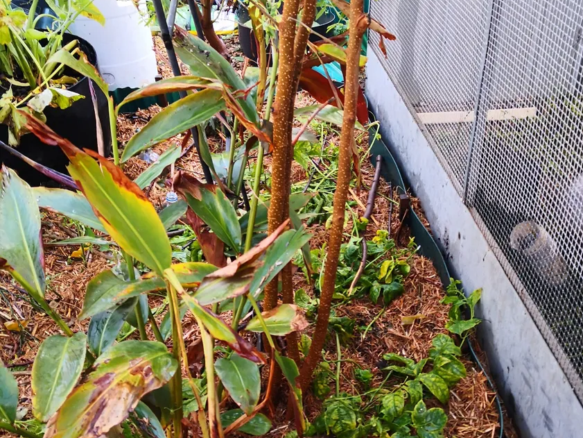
far object the black plastic pot at <251, 40> vs the green leafy plant at <395, 405> - the black plastic pot
far object the yellowing leaf at <109, 392> vs the white plastic bucket at <117, 26> - the white plastic bucket
